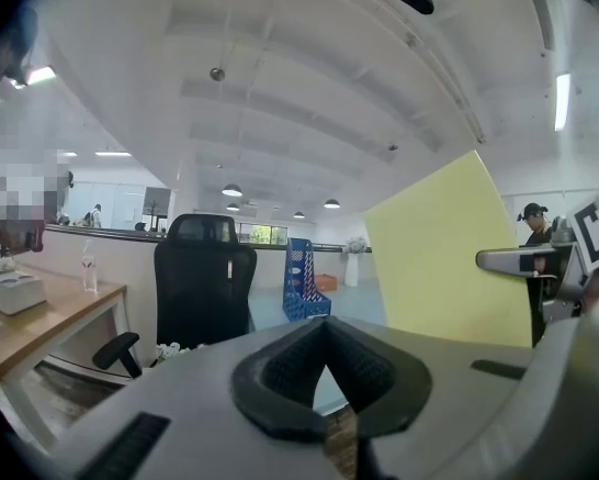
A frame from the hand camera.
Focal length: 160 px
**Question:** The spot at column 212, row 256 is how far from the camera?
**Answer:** 31.0 inches

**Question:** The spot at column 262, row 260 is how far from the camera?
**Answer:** 39.3 inches

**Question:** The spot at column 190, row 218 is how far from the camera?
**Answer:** 29.9 inches

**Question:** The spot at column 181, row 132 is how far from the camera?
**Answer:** 125.0 inches

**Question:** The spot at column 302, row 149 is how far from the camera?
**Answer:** 163.5 inches

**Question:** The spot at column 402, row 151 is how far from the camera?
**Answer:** 136.8 inches

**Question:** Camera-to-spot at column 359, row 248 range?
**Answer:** 42.1 inches

